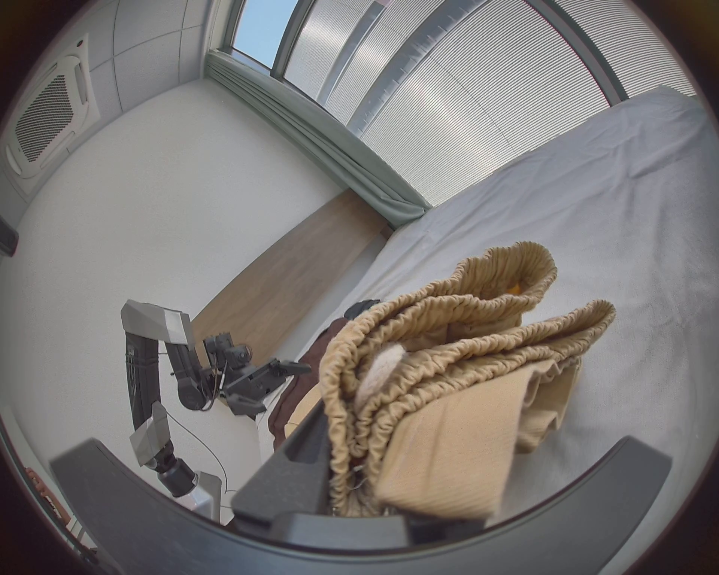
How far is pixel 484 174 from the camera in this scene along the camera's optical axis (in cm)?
86.0

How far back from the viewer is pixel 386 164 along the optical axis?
1079 millimetres

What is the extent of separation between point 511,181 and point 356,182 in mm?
934

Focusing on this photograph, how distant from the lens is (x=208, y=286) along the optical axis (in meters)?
0.816

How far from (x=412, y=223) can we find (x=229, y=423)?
146.1cm

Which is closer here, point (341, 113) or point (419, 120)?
point (419, 120)

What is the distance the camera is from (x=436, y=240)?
66.6 cm

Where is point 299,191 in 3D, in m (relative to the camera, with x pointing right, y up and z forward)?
(-0.390, 0.640, 1.182)

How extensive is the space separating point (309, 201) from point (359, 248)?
0.456 meters

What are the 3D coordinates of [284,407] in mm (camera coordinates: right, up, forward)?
(-209, -336, 474)

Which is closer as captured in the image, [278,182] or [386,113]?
[386,113]

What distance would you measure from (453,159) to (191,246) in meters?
1.496

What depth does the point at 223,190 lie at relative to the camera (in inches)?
37.40

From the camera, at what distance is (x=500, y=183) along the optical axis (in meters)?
0.591

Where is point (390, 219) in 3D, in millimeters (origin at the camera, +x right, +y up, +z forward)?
(217, 471, 1288)

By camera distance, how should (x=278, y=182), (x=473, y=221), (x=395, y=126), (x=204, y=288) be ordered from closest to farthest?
(x=473, y=221), (x=204, y=288), (x=395, y=126), (x=278, y=182)

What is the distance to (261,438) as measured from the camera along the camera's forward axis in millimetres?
519

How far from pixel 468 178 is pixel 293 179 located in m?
1.105

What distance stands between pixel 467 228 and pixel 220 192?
129.0 cm

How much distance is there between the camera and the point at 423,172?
1044 millimetres

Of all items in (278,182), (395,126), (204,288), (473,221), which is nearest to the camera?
(473,221)

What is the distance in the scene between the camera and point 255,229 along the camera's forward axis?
0.996 metres
